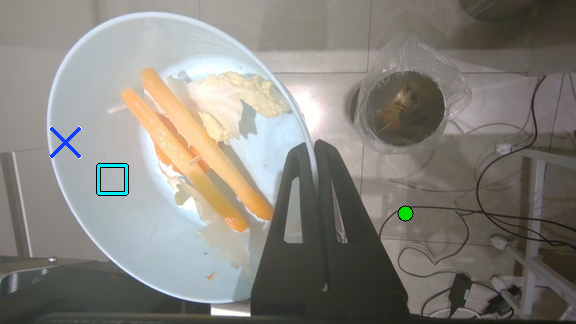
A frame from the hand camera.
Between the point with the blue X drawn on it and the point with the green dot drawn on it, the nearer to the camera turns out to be the point with the blue X drawn on it.
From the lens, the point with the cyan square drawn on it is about 15.1 centimetres away.
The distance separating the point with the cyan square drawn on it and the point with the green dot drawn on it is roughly 107.8 centimetres.
